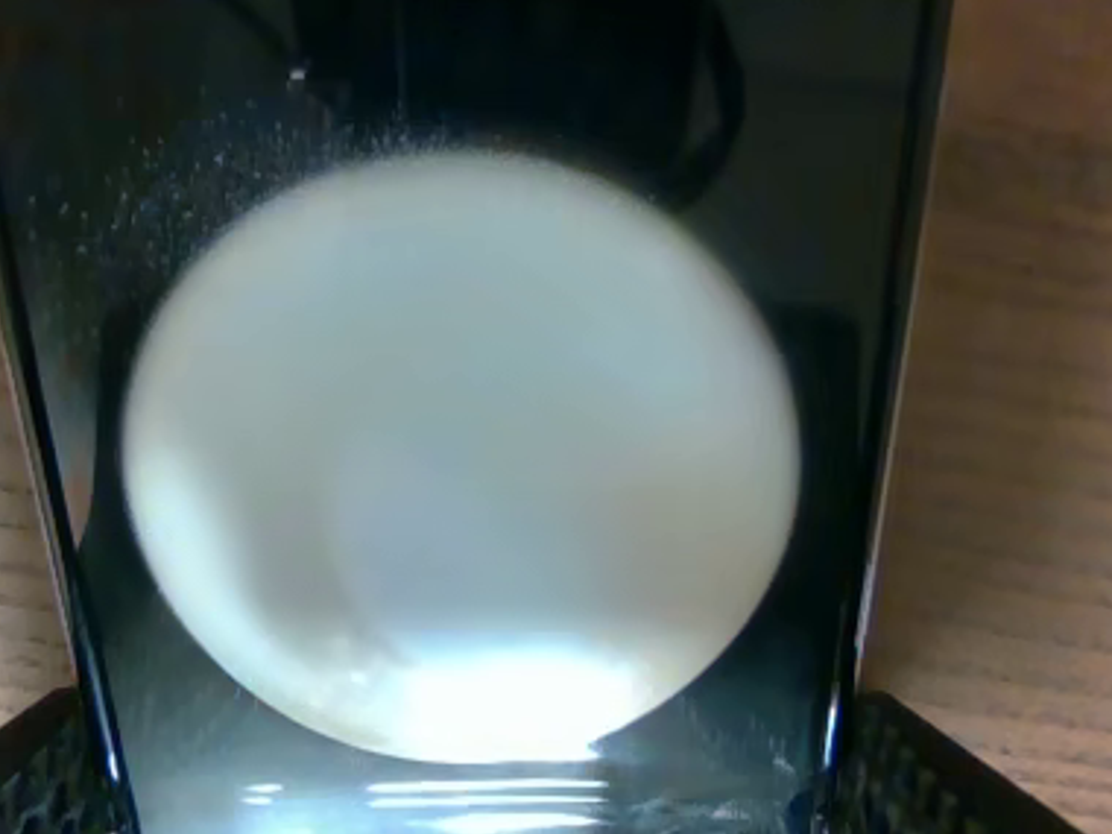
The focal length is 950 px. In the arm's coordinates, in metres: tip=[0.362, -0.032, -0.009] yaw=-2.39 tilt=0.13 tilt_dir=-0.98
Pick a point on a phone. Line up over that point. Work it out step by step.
Phone: at (218, 42)
Going straight down, the gripper lands at: (466, 749)
Offset right in the image: about -0.019 m
Offset up in the image: about 0.066 m
Image right, in the arm's axes = (cos(yaw), sin(yaw)) = (cos(-2.39), sin(-2.39)) = (-0.731, -0.683)
Image up, in the arm's axes = (-sin(yaw), cos(yaw)) = (0.683, -0.731)
Move = offset right * image right + offset up * image up = -0.019 * (-0.731, -0.683) + 0.066 * (0.683, -0.731) = (0.059, -0.035) m
New position = tip + move = (0.362, -0.032) + (0.059, -0.035) = (0.421, -0.067) m
Distance to move = sqrt(0.059^2 + (-0.035)^2) = 0.069 m
Already lined up (within 0.02 m)? 0.069 >= 0.02, so no
